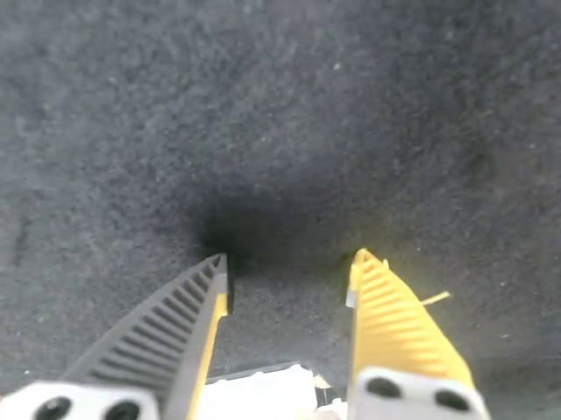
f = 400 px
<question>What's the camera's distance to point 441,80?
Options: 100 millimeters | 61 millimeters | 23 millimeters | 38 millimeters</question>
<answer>100 millimeters</answer>
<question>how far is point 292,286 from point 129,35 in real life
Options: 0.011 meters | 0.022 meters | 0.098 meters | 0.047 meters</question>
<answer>0.098 meters</answer>
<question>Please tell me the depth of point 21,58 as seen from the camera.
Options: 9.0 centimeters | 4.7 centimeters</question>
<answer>9.0 centimeters</answer>
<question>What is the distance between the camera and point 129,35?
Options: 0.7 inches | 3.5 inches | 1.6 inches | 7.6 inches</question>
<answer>3.5 inches</answer>
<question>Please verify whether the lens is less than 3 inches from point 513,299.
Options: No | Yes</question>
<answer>No</answer>
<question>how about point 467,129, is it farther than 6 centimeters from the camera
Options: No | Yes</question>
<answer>Yes</answer>
